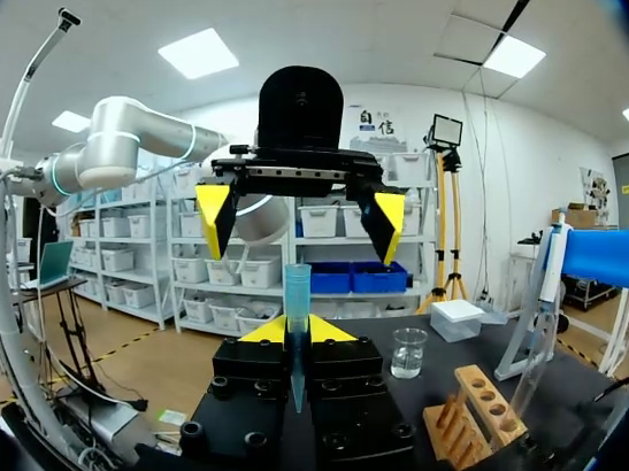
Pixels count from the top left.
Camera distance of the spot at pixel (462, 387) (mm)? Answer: 216
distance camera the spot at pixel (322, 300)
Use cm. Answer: 217
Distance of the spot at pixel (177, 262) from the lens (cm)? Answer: 200
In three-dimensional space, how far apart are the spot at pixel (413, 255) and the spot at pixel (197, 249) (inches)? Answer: 91
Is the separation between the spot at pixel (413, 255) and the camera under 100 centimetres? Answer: No
